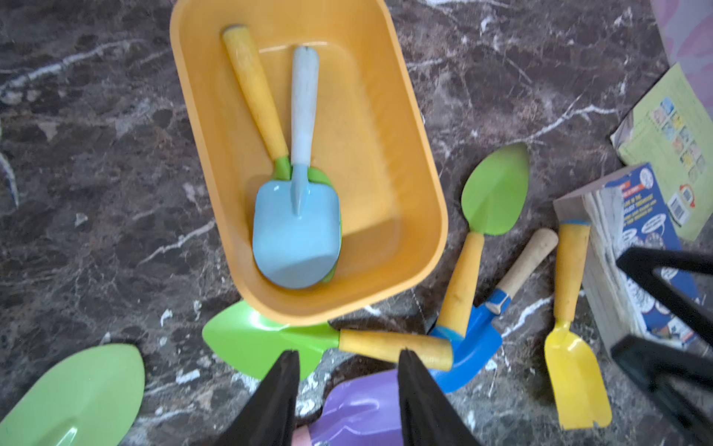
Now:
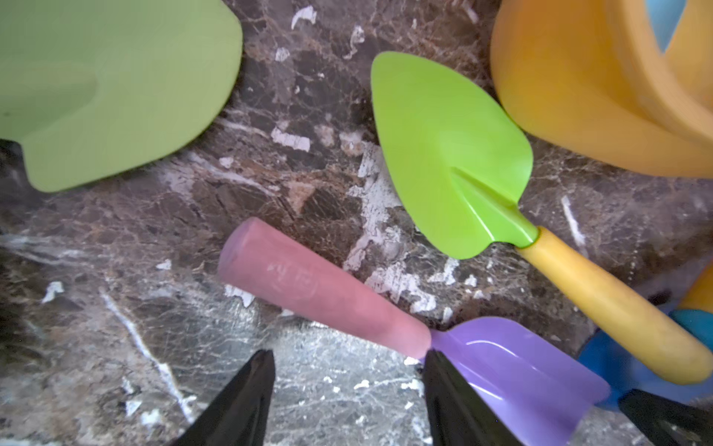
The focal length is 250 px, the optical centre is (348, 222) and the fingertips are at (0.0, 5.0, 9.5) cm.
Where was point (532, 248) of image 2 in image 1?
[340, 346]
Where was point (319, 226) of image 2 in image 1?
[225, 408]
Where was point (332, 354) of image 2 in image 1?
out of view
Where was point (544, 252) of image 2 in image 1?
[347, 344]
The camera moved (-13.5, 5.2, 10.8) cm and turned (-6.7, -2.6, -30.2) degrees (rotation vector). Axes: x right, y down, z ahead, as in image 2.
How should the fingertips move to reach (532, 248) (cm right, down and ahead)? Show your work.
Same point in image 1: (340, 346)
Lens distortion: small
With the camera's turn undone = (340, 346) rotated by (6.7, 2.6, 30.2) degrees = (300, 295)
Disparity in x = 300 - 532 = -232 px
Pixels from centre = 300 - 348 = -48 px
Depth = (focal length * move right - pixels from centre * move ahead) / disparity = (250 * (-13.5) - (-48) * 10.8) / (-232) = (-3375 - (-518.4)) / (-232) = -2856.6 / (-232) = 12.3 cm
Right of the camera = (x - centre x) * depth / focal length = (532 - 348) * 12.3 / 250 = 9.1 cm
Down from the camera = (y - centre y) * depth / focal length = (248 - 222) * 12.3 / 250 = 1.3 cm
Offset = (right, down, depth) - fingertips = (9.1, 1.3, 12.3) - (0.0, 5.0, 9.5) = (9.1, -3.7, 2.8) cm
Between the fingers? no
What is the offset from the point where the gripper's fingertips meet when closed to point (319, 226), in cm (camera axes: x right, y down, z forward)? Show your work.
Same point in image 1: (225, 408)
Lens distortion: small
With the camera's turn undone = (225, 408) rotated by (6.7, 2.6, 30.2) degrees = (182, 289)
Disparity in x = 182 - 319 = -137 px
Pixels from centre = 182 - 348 = -166 px
Depth = (focal length * move right - pixels from centre * move ahead) / disparity = (250 * (-13.5) - (-166) * 10.8) / (-137) = (-3375 - (-1792.8)) / (-137) = -1582.2 / (-137) = 11.5 cm
Right of the camera = (x - centre x) * depth / focal length = (319 - 348) * 11.5 / 250 = -1.3 cm
Down from the camera = (y - centre y) * depth / focal length = (226 - 222) * 11.5 / 250 = 0.2 cm
Offset = (right, down, depth) - fingertips = (-1.3, 0.2, 11.5) - (0.0, 5.0, 9.5) = (-1.3, -4.8, 2.0) cm
Between the fingers? no
